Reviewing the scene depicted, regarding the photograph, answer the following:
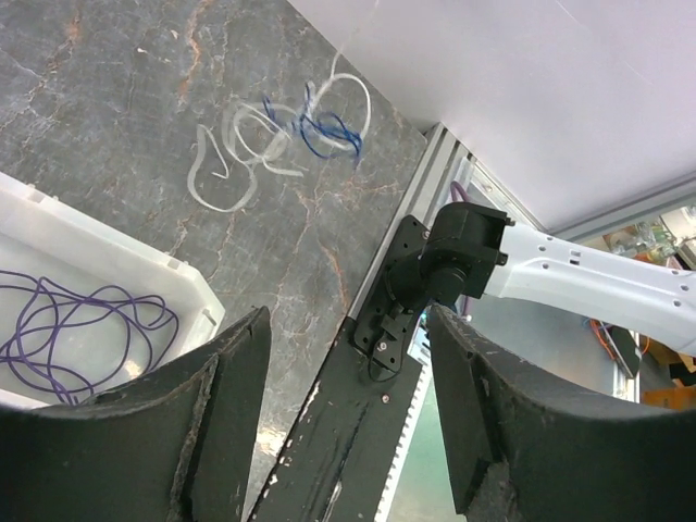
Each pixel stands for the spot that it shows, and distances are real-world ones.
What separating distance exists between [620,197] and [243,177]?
57.2 cm

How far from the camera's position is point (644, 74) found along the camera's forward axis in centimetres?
52.0

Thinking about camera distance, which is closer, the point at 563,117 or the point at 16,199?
the point at 16,199

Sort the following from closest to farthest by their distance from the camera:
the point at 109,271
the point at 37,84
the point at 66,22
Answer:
the point at 109,271, the point at 37,84, the point at 66,22

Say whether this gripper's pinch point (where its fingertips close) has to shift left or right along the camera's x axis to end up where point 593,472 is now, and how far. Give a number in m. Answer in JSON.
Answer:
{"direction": "right", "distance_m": 0.033}

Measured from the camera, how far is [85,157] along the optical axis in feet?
1.17

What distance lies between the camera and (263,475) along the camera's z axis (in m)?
0.36

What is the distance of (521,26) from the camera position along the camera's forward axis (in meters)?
0.53

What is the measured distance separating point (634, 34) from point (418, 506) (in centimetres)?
58.2

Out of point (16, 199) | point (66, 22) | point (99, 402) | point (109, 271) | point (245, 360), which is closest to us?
point (99, 402)

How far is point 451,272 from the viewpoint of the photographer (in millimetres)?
390

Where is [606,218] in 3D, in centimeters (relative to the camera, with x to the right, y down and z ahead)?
(40.2, -7.0, 67.6)

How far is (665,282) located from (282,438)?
361mm

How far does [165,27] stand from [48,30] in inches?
4.28

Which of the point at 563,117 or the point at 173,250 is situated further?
the point at 563,117

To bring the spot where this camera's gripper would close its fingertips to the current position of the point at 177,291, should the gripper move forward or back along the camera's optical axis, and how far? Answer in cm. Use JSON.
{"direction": "forward", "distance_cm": 16.8}

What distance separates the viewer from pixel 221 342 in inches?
4.30

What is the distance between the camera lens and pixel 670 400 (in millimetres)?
2042

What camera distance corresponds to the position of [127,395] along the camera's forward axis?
7.5 centimetres

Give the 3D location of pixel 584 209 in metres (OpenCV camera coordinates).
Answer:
(0.380, -0.087, 0.700)

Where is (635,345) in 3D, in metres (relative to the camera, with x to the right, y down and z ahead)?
(0.531, 0.157, 0.798)

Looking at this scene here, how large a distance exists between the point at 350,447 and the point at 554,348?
403 mm

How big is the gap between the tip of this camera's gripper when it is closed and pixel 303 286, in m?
0.29

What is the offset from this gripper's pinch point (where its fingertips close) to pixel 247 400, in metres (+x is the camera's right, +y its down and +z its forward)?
(-0.027, 0.018, -0.034)

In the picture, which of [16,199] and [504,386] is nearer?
[504,386]

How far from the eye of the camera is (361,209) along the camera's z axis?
0.52m
